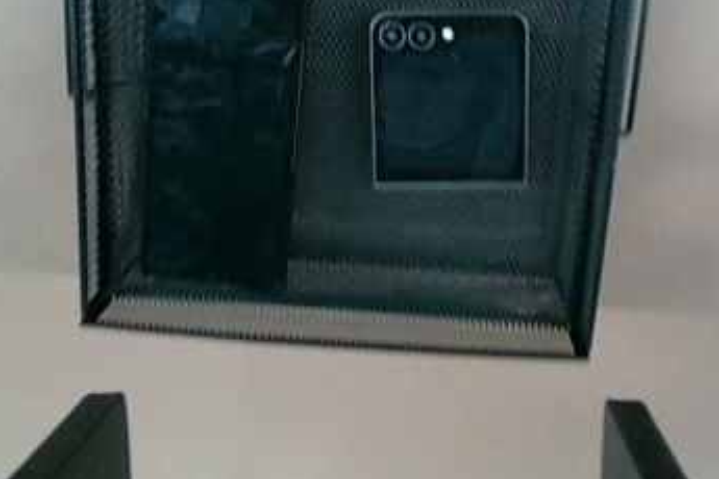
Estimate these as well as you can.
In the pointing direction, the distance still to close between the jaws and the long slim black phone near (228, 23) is 214 millimeters.
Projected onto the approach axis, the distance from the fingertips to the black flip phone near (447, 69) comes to 212 millimeters.
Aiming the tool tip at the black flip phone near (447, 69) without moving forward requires 22 millimeters right and 61 millimeters up.
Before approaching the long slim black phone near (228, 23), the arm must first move 77 millimeters left and 82 millimeters up.
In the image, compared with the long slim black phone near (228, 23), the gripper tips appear lower.
